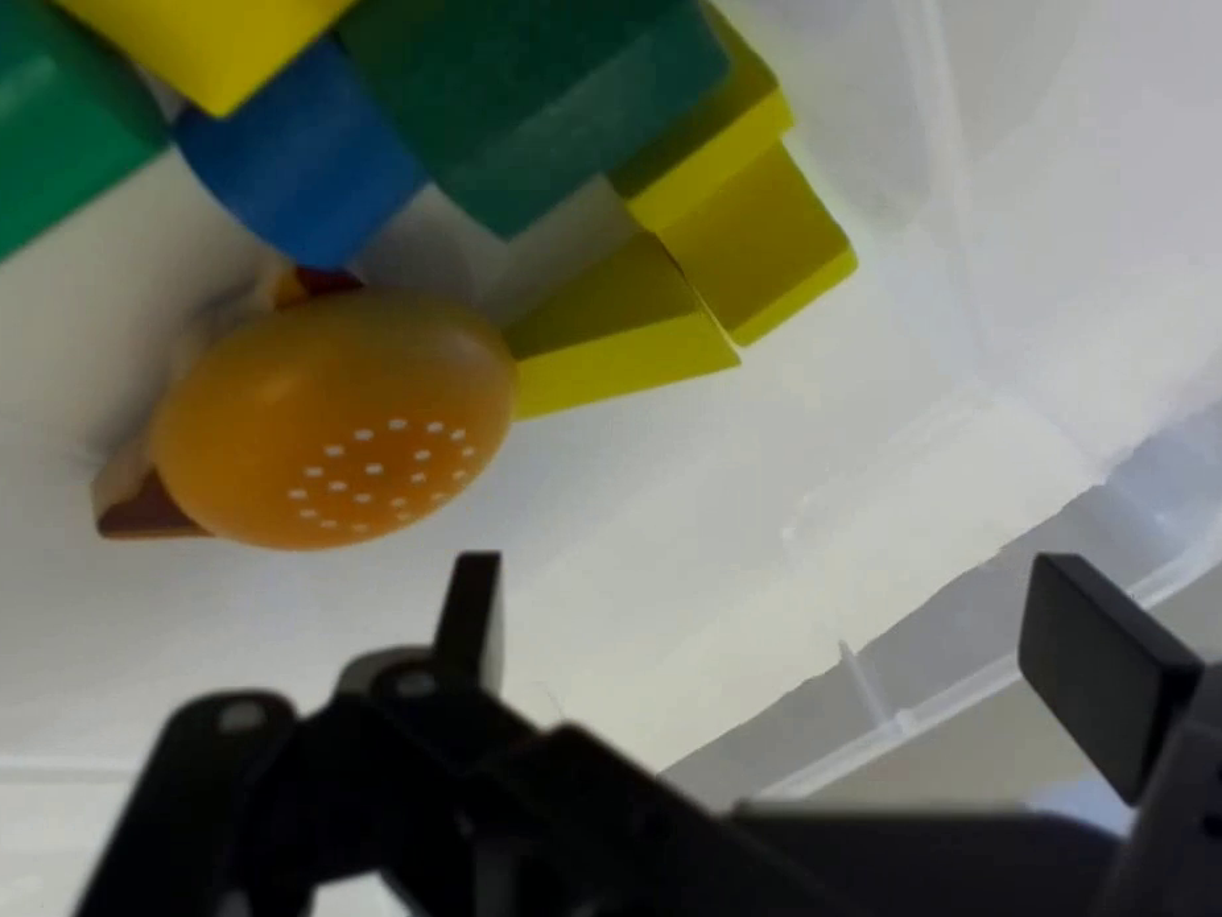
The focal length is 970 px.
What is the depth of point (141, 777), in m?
0.099
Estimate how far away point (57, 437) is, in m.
0.192
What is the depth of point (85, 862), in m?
0.377
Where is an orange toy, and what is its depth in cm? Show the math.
Location: (334, 420)
Opposite edges: (163, 480), (513, 360)
Size in the image = √((513 − 163)² + (480 − 360)²) = 370 px
Actual size ≈ 7.0 cm
Depth = focal length × actual size ÷ size in the image = 970 × 7.0 ÷ 370 = 18.4 cm
